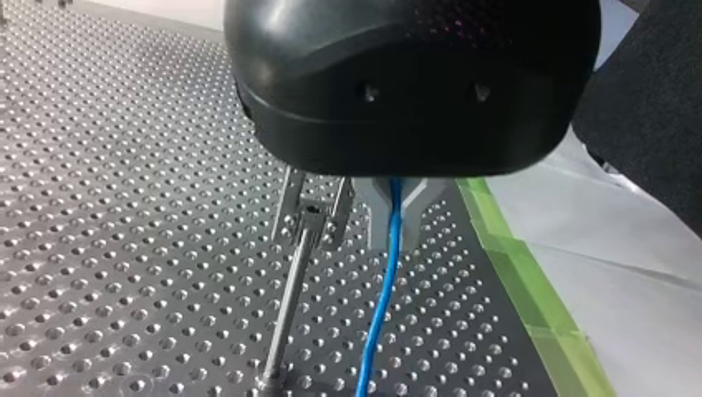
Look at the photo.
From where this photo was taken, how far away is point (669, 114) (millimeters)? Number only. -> 733
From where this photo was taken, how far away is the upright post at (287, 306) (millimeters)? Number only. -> 257
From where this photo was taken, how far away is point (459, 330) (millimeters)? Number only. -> 367
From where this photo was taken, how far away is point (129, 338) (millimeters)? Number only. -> 293
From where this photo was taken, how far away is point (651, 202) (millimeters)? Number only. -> 728
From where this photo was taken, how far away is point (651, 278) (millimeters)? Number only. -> 512
